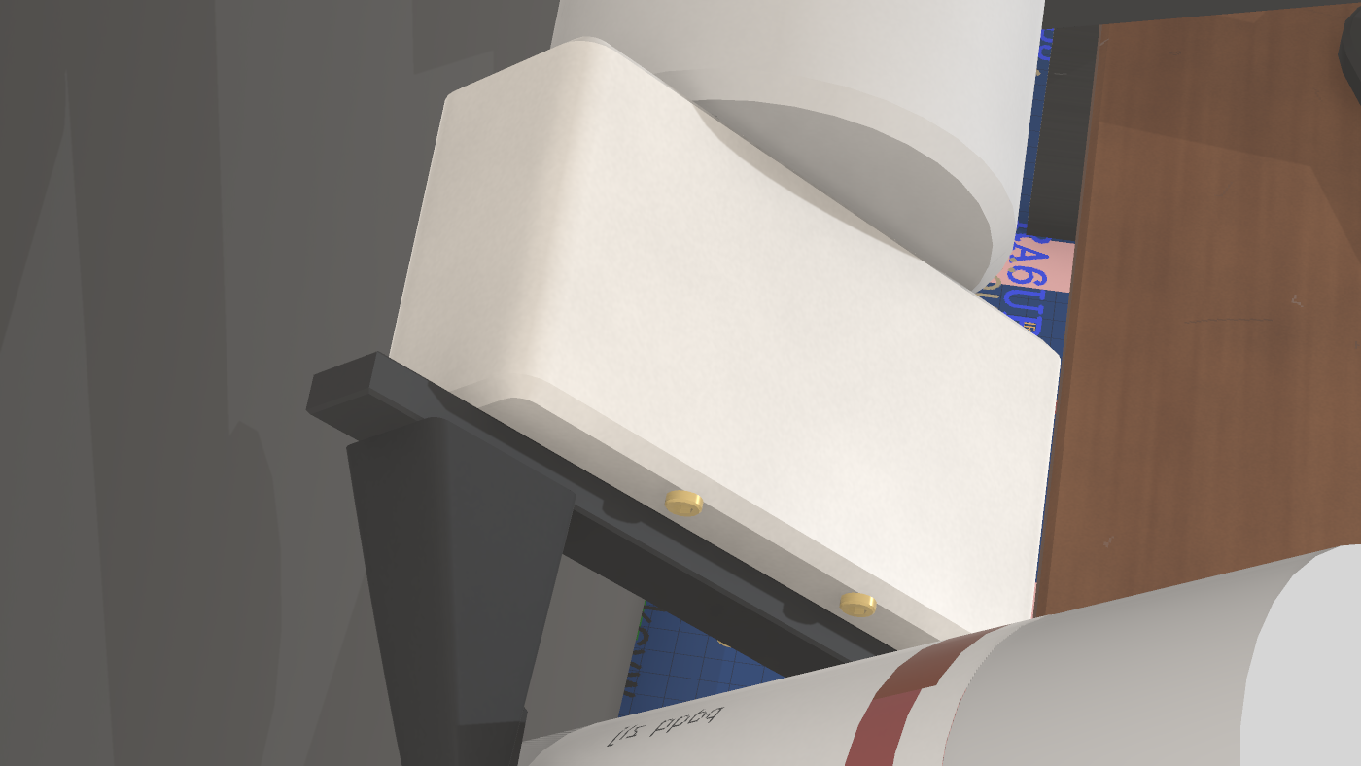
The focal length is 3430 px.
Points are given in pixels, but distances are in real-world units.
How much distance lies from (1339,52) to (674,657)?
0.739m

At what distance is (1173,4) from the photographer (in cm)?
82.8

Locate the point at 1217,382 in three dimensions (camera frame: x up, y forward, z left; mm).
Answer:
(0, 846, -133)

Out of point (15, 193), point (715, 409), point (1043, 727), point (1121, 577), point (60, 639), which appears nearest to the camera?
point (1043, 727)

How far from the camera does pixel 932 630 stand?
1.545 ft

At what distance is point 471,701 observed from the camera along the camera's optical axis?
41.8 centimetres

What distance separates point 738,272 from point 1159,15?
39.5 cm

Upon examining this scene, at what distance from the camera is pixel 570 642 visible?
1357 millimetres

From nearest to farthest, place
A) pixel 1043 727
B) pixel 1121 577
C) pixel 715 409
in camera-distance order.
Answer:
1. pixel 1043 727
2. pixel 715 409
3. pixel 1121 577

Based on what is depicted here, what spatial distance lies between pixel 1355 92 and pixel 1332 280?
77 millimetres

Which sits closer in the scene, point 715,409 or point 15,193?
point 715,409

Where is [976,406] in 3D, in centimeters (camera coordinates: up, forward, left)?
(-0.3, 48.7, -4.2)

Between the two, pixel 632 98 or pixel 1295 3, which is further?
pixel 1295 3

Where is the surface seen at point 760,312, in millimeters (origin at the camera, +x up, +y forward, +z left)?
(9, 458, -11)

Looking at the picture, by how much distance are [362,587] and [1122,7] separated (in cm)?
24.0

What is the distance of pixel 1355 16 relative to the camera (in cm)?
94.4

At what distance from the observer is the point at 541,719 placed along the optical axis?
1297 millimetres

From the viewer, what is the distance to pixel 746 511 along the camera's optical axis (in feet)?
1.471

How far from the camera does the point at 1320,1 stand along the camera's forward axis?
83.6 centimetres

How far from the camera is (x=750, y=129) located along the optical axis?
466 millimetres

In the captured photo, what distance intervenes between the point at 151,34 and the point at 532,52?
454 mm

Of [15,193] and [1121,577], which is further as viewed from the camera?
[1121,577]

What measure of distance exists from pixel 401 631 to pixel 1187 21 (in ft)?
1.893
